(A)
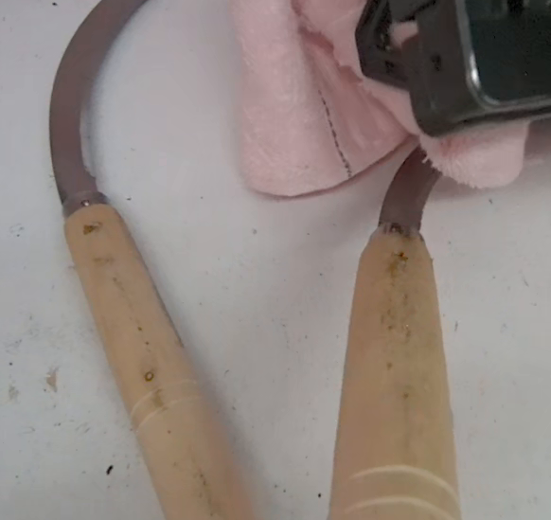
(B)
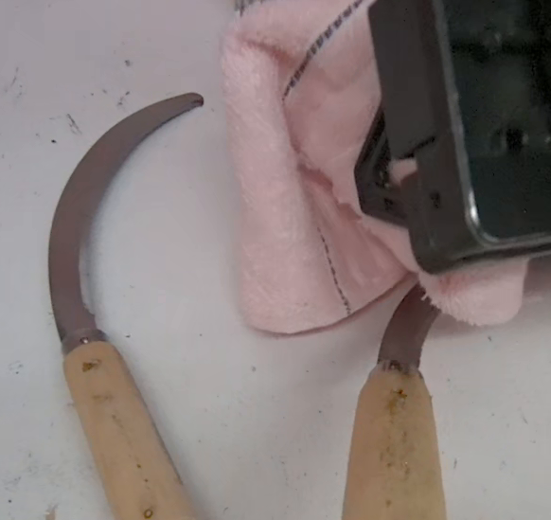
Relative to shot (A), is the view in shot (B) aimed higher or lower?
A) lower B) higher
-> B
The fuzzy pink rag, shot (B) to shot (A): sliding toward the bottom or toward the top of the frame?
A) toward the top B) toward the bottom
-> A
